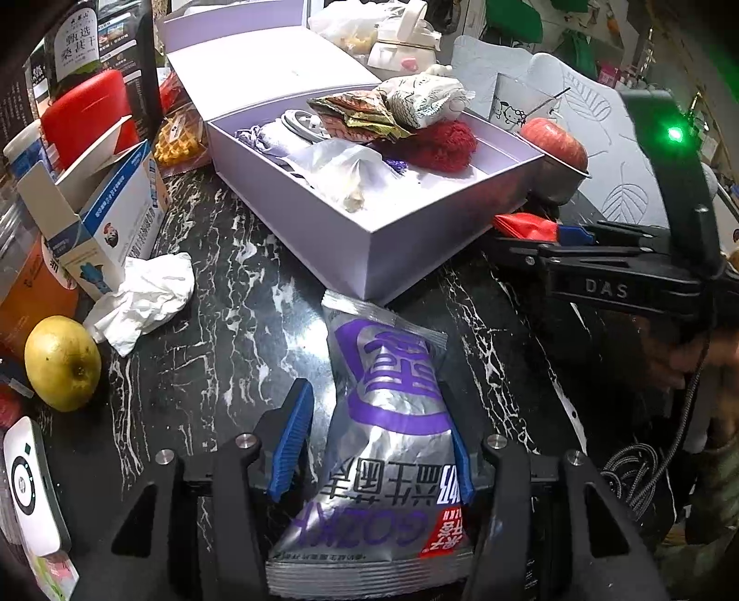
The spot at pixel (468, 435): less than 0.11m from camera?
yes
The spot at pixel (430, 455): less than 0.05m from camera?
no
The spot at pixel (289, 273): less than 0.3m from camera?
yes
